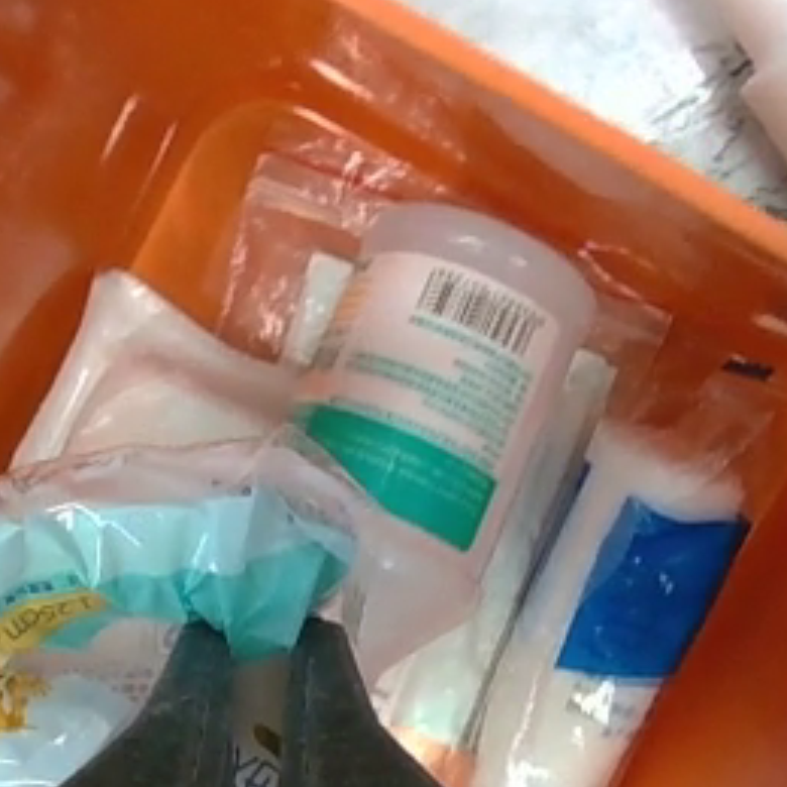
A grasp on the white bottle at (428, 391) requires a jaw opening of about 4.0 cm.
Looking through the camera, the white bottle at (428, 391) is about 19.9 cm away.
